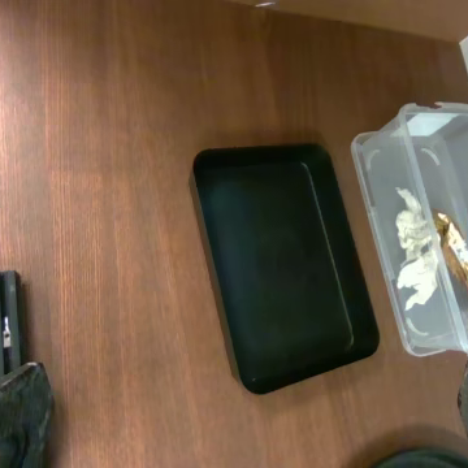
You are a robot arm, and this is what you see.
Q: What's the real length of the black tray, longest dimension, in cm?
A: 28
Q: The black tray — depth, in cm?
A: 51
